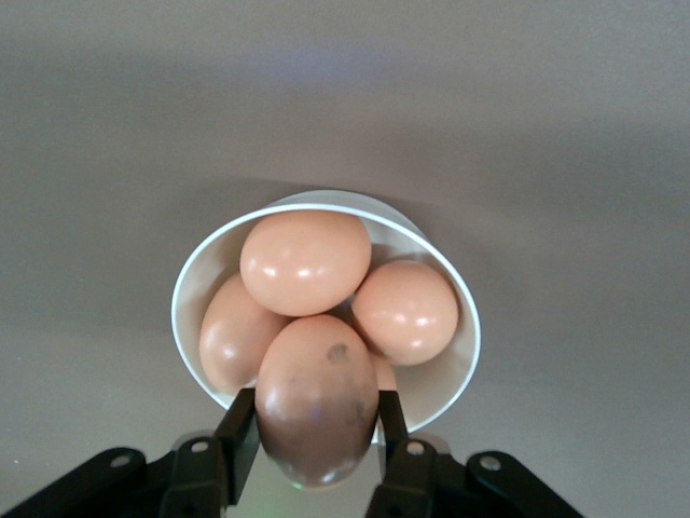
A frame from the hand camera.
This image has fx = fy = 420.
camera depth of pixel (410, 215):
7 inches
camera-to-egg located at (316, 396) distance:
5 inches
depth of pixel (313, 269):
6 inches
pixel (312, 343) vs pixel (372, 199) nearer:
pixel (312, 343)
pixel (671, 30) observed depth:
5 inches
